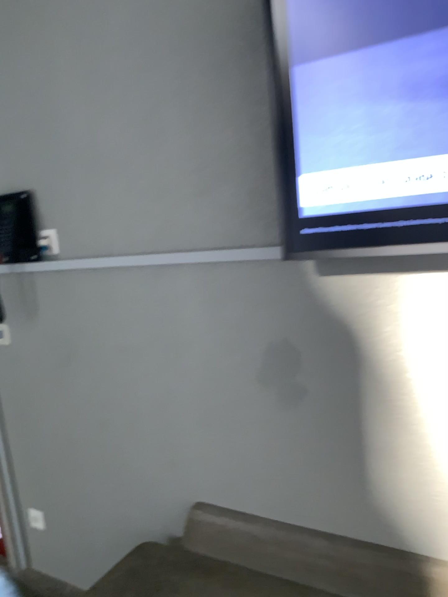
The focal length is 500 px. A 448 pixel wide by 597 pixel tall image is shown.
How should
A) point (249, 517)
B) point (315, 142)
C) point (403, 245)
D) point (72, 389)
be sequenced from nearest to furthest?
point (403, 245) → point (315, 142) → point (249, 517) → point (72, 389)

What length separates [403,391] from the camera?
1.24 meters

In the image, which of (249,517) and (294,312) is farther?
(249,517)

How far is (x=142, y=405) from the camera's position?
1.71m

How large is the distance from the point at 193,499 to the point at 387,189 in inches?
46.1

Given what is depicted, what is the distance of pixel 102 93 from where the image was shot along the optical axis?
1.54 metres

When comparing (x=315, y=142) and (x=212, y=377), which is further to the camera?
(x=212, y=377)

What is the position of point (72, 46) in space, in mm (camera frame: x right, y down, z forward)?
(-475, -779, 1569)

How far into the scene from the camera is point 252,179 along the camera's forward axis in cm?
134

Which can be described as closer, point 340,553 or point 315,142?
point 315,142

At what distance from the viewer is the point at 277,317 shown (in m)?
1.38

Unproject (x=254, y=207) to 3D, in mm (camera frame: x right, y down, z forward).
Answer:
(79, -240, 1354)

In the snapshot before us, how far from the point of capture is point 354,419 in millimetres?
1324

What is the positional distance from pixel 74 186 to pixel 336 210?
94 cm

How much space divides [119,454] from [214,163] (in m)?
1.09

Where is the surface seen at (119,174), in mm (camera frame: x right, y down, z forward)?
(-331, -381, 1574)

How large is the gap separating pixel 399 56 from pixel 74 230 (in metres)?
1.14

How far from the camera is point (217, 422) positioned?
156 cm

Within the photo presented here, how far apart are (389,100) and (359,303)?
0.47m

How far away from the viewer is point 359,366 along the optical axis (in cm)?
129

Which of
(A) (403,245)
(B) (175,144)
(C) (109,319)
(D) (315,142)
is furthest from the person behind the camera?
(C) (109,319)

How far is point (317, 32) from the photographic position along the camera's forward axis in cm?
111

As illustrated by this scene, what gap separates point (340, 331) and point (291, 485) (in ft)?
1.64
